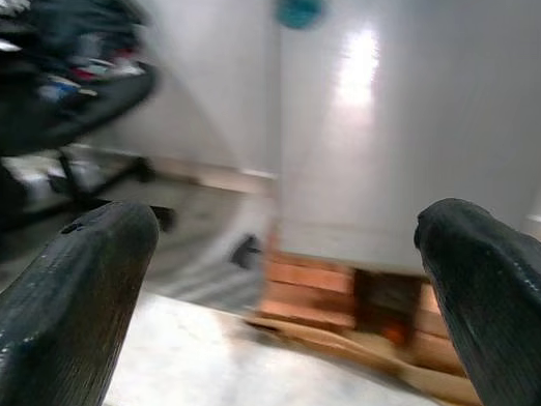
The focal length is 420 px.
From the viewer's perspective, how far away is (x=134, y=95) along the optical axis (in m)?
1.011

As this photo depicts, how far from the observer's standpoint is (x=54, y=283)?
64 mm

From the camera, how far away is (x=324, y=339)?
0.916 m

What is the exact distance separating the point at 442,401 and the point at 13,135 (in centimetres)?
101.9

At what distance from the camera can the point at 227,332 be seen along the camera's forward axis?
994mm

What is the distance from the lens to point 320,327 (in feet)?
3.093

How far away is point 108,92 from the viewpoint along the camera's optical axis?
97.7cm

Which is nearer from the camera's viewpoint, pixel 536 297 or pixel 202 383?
pixel 536 297

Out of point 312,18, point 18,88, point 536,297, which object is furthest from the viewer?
point 18,88

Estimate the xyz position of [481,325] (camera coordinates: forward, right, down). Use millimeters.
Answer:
(78, 38, 22)

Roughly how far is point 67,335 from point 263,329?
3.084 feet

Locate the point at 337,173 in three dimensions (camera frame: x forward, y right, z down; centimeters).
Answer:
(73.2, 11.5, -5.1)

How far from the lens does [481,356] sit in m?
0.079

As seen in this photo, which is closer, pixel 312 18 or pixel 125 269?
pixel 125 269

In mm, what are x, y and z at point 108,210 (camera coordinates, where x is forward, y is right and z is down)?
(90, -35, 2)

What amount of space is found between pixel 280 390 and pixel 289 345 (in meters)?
0.107

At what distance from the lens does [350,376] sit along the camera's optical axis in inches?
35.28

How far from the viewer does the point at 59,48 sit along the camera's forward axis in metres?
0.946

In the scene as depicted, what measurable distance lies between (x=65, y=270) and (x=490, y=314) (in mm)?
72

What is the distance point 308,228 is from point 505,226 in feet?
2.425

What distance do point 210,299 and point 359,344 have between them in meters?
0.381

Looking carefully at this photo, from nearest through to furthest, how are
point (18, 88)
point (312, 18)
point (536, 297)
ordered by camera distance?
point (536, 297) → point (312, 18) → point (18, 88)
